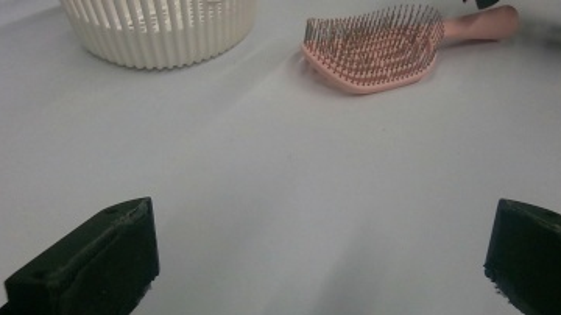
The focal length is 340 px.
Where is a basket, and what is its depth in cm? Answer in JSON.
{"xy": [145, 35], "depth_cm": 22.2}
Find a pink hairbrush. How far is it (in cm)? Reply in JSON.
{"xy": [370, 50], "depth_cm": 27.5}
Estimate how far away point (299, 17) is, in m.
0.327
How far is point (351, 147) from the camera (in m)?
0.222
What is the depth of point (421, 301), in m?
0.162
